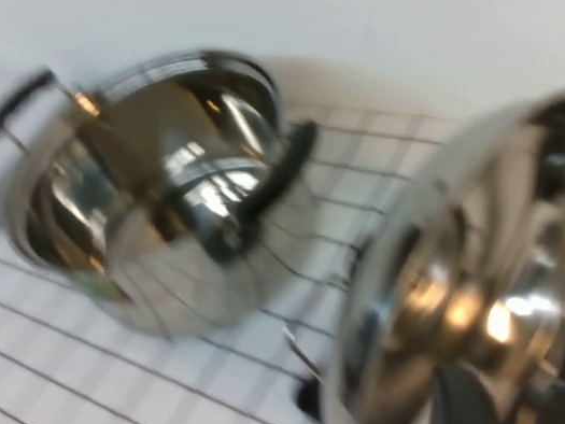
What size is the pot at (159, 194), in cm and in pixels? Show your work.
Actual size: about 23.9 cm
Edges: (141, 66), (174, 336)
Size in pixels = sqrt((174 - 141)^2 + (336 - 66)^2) = 272 px
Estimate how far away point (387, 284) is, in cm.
23.6
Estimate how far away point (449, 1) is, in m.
0.489
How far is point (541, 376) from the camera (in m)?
0.421
